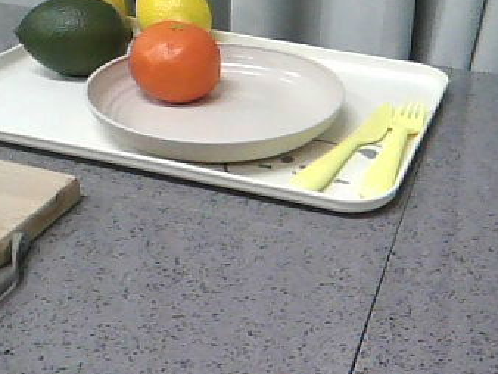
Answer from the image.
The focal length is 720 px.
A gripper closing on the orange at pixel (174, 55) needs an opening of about 2.8 inches.
